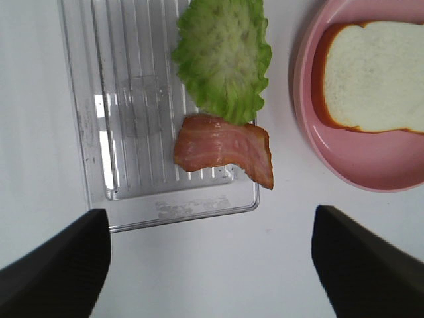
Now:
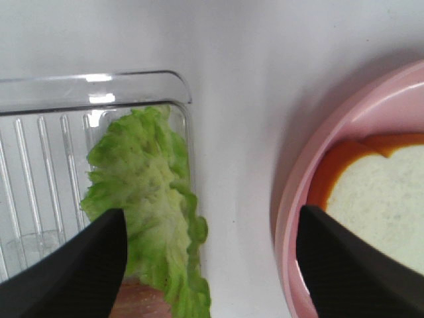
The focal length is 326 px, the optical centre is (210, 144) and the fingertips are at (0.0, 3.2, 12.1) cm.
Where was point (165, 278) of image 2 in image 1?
[224, 104]
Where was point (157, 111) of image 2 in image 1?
out of view
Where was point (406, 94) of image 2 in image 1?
out of view
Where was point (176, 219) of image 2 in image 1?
[235, 61]
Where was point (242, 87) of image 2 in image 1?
out of view
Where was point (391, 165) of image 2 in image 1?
[365, 33]
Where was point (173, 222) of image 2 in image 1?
[231, 64]
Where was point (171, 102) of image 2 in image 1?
out of view
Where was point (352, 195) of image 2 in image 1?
[342, 52]
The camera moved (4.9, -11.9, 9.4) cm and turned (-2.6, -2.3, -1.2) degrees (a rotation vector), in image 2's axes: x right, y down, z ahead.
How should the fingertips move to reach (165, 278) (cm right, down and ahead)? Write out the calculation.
Same point in image 1: (224, 104)
Lens distortion: small
With the camera's turn undone = (224, 104) rotated by (2.6, 2.3, 1.2) degrees = (238, 89)
Parallax in y = 89 - 278 = -189 px
Pixels from centre = 89 - 144 = -55 px
Depth = (focal length · move down - pixels from centre · move ahead) / parallax = (326 · (-11.9) - (-55) · 9.4) / (-189) = (-3879.4 - (-517)) / (-189) = -3362.4 / (-189) = 17.8 cm
Right of the camera = (x - centre x) · depth / focal length = (165 - 210) · 17.8 / 326 = -2.5 cm
Down from the camera = (y - centre y) · depth / focal length = (278 - 144) · 17.8 / 326 = 7.3 cm
From the fingertips = (right, down, depth) - fingertips = (-2.5, 7.3, 17.8) - (0.0, 3.2, 12.1) = (-2.5, 4.1, 5.7) cm
If I closed now, would that point be between the fingertips? no
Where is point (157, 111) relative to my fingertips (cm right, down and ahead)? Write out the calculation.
Same point in image 1: out of view, so can't triangulate
Depth by eye ≈ 13.2 cm
Right of the camera = (x - centre x) · depth / focal length = (157 - 210) · 13.2 / 326 = -2.1 cm
Down from the camera = (y - centre y) · depth / focal length = (111 - 144) · 13.2 / 326 = -1.3 cm
From the fingertips = (right, down, depth) - fingertips = (-2.1, -1.3, 13.2) - (0.0, 3.2, 12.1) = (-2.1, -4.5, 1.1) cm
If I closed now, would that point be between the fingertips? no
